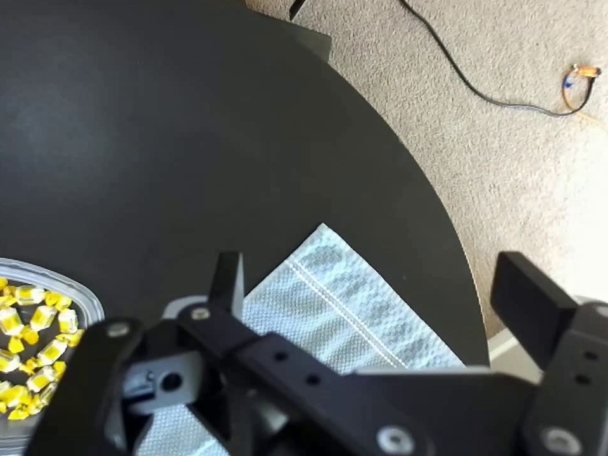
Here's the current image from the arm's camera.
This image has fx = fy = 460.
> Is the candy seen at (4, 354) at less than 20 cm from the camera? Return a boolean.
false
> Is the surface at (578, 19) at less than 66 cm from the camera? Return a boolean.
false
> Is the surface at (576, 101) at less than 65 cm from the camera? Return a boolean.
false
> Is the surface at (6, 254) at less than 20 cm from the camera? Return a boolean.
false
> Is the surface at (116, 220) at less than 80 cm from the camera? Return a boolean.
true
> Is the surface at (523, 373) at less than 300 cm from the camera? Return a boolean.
true
